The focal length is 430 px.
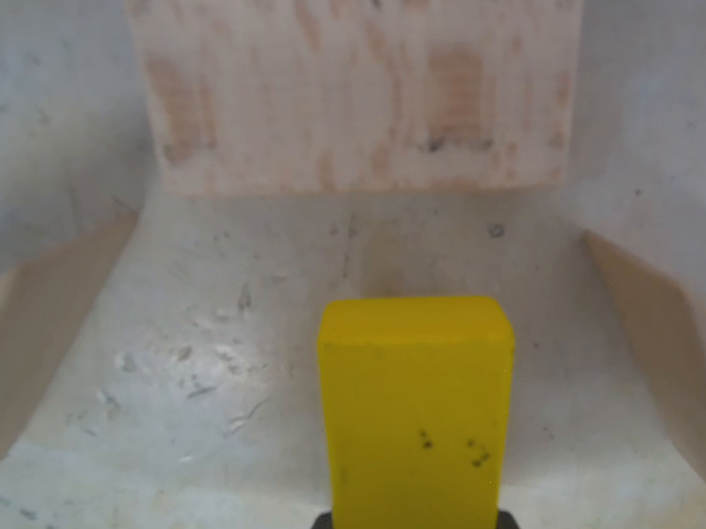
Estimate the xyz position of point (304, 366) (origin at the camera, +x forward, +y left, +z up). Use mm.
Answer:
(91, 9, -20)

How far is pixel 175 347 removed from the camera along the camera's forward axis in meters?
0.091

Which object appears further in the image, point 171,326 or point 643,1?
point 171,326

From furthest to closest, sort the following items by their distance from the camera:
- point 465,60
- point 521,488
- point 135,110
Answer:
point 521,488
point 135,110
point 465,60

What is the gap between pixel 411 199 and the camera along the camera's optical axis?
7.7 cm

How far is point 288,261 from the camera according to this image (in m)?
0.083

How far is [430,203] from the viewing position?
0.253ft

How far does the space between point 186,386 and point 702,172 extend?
108mm

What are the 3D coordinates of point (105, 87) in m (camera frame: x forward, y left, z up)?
(0.075, 0.038, 0.026)

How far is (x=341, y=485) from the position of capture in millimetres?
71

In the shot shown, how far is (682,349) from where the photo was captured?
6.3 cm

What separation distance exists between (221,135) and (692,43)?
0.077m

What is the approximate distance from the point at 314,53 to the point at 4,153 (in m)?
0.056

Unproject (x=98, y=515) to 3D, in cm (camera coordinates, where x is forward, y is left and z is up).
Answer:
(10.8, 5.6, -5.3)

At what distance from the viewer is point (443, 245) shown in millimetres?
80

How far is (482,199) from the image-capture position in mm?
76

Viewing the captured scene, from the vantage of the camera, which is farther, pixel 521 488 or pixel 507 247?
pixel 521 488

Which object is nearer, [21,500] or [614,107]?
[614,107]

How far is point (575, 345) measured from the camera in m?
0.086

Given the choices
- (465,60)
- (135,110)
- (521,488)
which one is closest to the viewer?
(465,60)

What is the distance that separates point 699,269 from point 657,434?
0.040 meters
